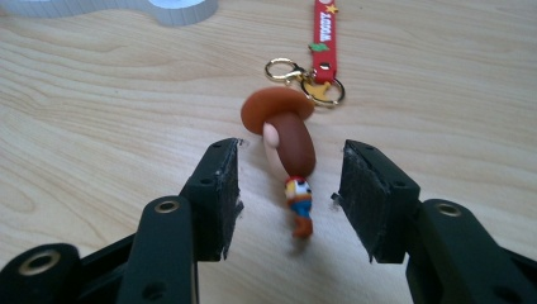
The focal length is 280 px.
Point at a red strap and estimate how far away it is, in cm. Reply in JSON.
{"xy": [323, 46], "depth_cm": 20.5}
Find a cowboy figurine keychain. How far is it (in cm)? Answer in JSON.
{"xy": [276, 109], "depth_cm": 13.2}
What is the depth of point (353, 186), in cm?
9.5
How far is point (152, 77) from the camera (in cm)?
19.8
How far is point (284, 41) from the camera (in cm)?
21.9
